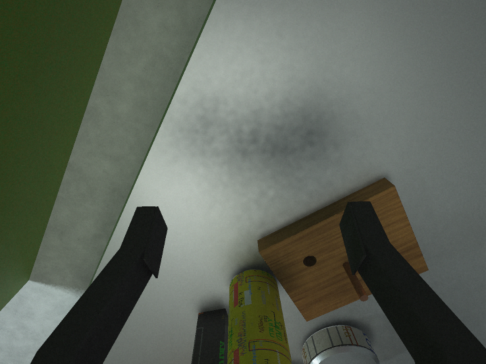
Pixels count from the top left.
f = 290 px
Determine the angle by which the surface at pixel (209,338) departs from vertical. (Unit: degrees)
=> 0°
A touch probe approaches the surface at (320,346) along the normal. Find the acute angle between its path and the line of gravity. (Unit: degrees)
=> 90°
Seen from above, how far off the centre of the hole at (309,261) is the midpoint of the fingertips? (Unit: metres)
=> 0.129 metres
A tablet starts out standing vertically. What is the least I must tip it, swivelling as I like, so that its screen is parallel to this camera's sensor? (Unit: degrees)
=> 67°
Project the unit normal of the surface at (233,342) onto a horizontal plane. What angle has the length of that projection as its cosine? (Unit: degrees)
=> 0°
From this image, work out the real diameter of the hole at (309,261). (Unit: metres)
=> 0.013 metres
